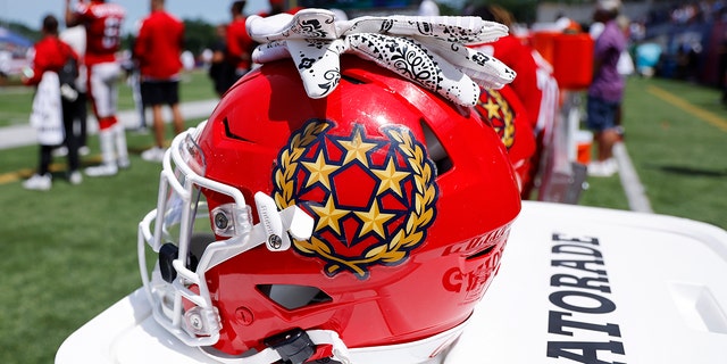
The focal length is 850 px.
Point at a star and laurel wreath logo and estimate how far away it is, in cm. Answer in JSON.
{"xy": [358, 195], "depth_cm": 67.0}
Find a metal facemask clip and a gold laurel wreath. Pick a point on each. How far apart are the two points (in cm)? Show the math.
Metal facemask clip: pixel (282, 223), depth ~ 67.0 cm
Gold laurel wreath: pixel (399, 238), depth ~ 67.8 cm
Difference in the image plane ~ 9.3 cm
Depth difference = 67.8 - 67.0 = 0.8 cm
Total distance = sqrt(difference in the image plane**2 + depth difference**2) = sqrt(9.3**2 + 0.8**2) = 9.3 cm
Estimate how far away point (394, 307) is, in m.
0.71
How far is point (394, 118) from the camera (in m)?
0.69
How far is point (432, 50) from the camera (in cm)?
73.0
